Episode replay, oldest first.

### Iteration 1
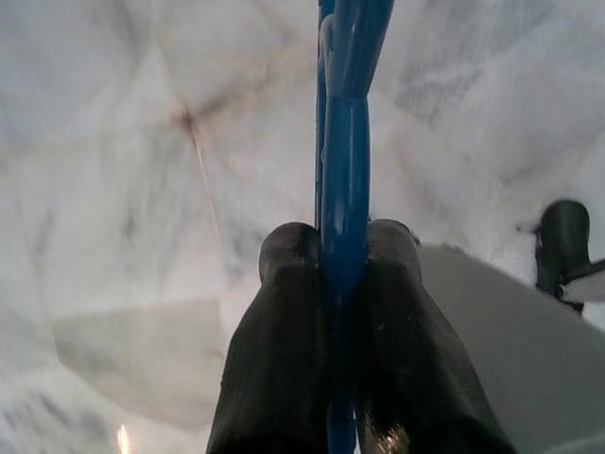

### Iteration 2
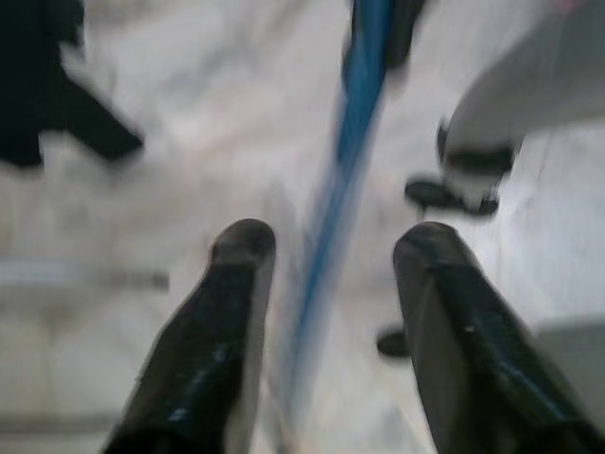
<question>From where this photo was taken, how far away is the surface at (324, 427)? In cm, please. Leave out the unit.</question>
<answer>75.4</answer>
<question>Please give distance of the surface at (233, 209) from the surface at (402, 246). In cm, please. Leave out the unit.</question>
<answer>76.8</answer>
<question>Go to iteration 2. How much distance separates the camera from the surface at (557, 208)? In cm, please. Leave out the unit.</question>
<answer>81.3</answer>
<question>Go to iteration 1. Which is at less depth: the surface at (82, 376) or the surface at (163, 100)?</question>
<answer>surface at (163, 100)</answer>
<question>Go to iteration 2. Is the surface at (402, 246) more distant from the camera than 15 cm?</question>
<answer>No</answer>
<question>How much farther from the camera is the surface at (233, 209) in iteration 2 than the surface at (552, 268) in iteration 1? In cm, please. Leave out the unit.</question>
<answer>26.2</answer>
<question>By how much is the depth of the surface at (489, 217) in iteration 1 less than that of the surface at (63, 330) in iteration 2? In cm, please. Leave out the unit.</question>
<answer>25.0</answer>
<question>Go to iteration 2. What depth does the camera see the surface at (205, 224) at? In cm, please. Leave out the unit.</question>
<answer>85.0</answer>
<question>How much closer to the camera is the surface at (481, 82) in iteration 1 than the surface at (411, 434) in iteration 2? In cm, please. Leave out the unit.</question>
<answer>17.6</answer>
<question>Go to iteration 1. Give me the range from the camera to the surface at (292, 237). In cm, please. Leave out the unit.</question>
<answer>8.7</answer>
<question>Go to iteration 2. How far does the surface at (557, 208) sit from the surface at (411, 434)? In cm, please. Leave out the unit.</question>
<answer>56.7</answer>
